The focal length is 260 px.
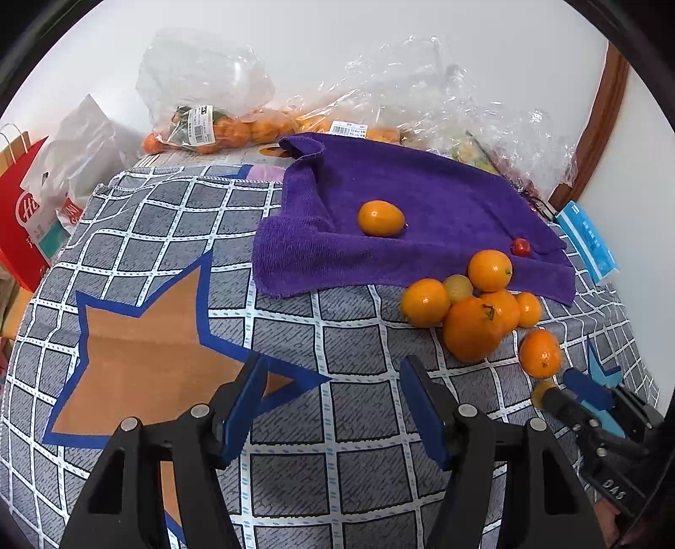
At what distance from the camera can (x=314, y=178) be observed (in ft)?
0.70

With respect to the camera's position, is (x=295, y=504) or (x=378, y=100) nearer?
(x=295, y=504)

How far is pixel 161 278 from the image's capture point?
0.16 m

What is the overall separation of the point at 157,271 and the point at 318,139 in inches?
9.42

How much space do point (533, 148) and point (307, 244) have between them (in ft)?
1.49

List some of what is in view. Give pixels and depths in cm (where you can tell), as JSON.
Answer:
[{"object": "red paper bag", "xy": [25, 220]}, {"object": "purple towel", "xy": [422, 203], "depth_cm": 27.8}]

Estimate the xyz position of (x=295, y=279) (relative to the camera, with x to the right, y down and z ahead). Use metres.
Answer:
(-0.024, -0.009, 0.166)

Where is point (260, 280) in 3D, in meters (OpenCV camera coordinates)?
(-0.046, -0.008, 0.159)

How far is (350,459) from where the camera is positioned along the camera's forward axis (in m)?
0.11

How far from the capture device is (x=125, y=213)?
0.18m

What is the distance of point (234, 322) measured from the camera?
14.7 cm

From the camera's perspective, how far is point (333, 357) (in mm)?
149

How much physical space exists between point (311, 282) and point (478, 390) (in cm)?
13.6

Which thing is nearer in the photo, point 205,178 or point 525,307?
point 525,307

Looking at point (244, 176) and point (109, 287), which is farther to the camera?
point (244, 176)

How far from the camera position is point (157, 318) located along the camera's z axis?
0.463 feet

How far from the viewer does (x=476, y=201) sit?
318 millimetres

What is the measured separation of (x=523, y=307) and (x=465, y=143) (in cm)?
30.8
